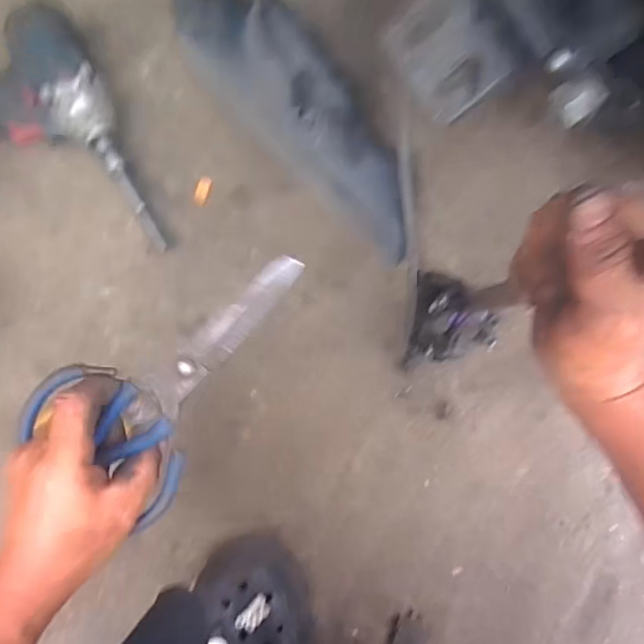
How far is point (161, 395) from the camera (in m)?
0.315
